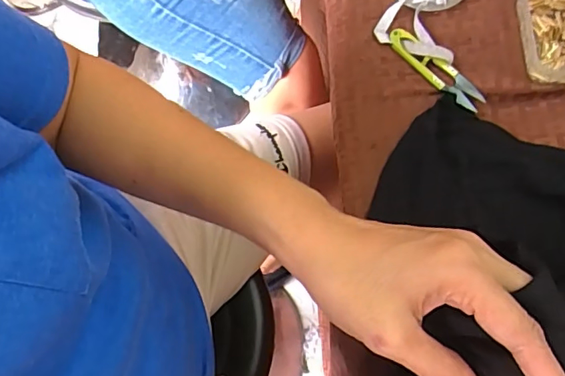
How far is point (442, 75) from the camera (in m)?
0.434
